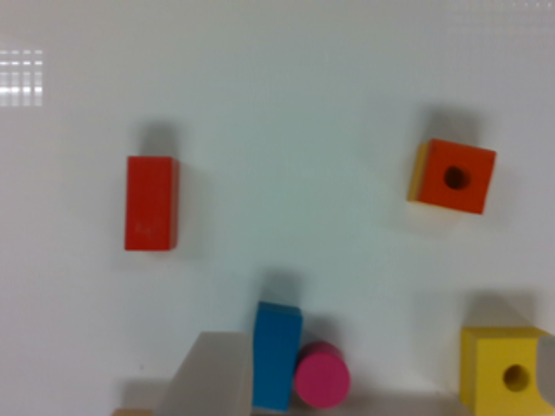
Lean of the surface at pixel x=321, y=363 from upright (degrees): 88 degrees
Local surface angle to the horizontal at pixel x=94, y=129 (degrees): 0 degrees
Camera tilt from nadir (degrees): 1 degree
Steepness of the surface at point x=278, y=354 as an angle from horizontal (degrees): 0 degrees
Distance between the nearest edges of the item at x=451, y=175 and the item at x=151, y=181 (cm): 14.8cm
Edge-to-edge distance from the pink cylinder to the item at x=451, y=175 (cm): 10.7cm
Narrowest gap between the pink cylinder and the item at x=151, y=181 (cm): 10.5cm
